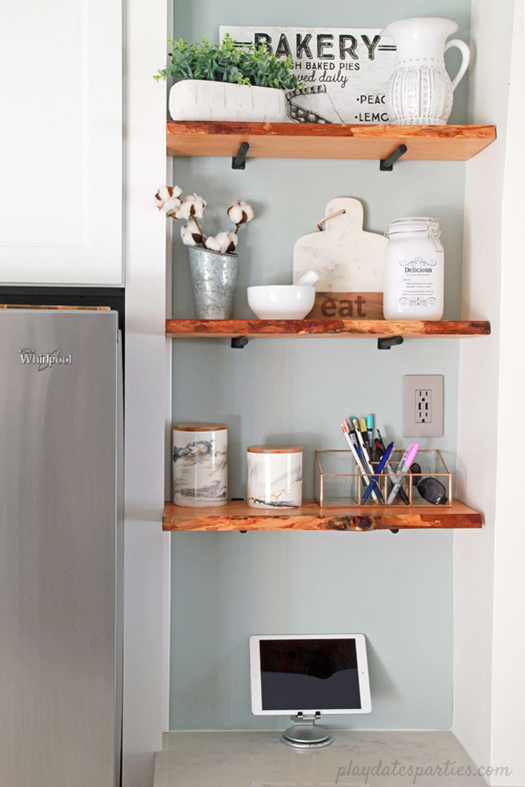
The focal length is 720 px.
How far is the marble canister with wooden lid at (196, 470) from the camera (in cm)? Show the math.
Edges: (199, 423), (199, 507)
Actual size parallel to the image plane ≈ 17.4 cm
Size in pixels = 507 - 423 = 84 px
Distance from the camera = focal length × actual size / size in pixels = 720 × 17.4 / 84 = 149.1 cm
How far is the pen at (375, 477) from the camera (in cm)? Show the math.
Edges: (393, 441), (362, 505)
Actual size parallel to the image plane ≈ 14.7 cm
Size in pixels = √((393 - 362)² + (505 - 441)²) = 71 px
Distance from the camera = focal length × actual size / size in pixels = 720 × 14.7 / 71 = 149.1 cm
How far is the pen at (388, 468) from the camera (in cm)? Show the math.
Edges: (377, 428), (407, 504)
Actual size parallel to the image plane ≈ 17.5 cm
Size in pixels = √((407 - 377)² + (504 - 428)²) = 82 px
Distance from the camera = focal length × actual size / size in pixels = 720 × 17.5 / 82 = 153.7 cm
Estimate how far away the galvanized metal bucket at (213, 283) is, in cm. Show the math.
Edges: (212, 251), (212, 320)
Actual size parallel to the image plane ≈ 14.2 cm
Size in pixels = 320 - 251 = 69 px
Distance from the camera = focal length × actual size / size in pixels = 720 × 14.2 / 69 = 148.2 cm
